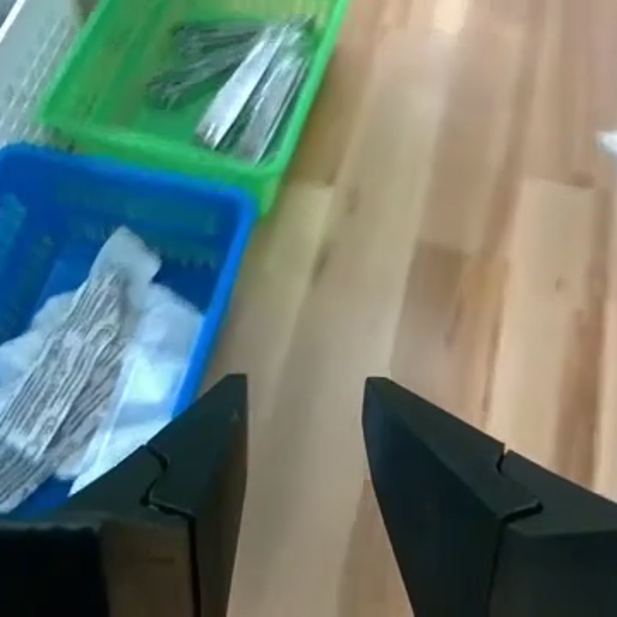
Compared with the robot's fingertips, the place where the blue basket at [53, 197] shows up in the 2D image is higher.
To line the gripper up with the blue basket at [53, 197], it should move 101 millimeters left and 20 millimeters up.
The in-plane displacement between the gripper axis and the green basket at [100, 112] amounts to 87 millimeters left and 56 millimeters up.
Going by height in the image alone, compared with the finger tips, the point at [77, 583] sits lower.
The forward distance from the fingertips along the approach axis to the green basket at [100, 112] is 190 millimeters.
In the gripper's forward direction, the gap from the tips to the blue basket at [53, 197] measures 151 millimeters.
